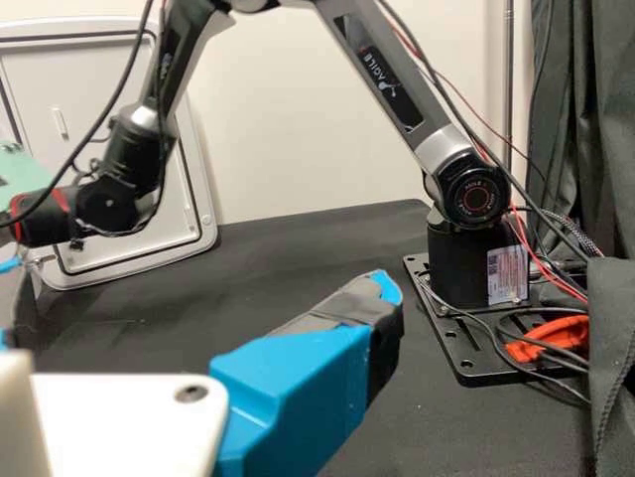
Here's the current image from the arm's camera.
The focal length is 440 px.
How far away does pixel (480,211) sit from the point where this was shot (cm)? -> approximately 38.7 cm
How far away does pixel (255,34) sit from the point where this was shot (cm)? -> approximately 74.7 cm
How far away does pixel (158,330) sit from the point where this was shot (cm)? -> approximately 51.3 cm
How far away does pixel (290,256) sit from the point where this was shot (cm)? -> approximately 66.6 cm
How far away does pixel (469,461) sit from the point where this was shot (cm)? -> approximately 28.8 cm
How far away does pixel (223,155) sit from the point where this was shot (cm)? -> approximately 80.7 cm
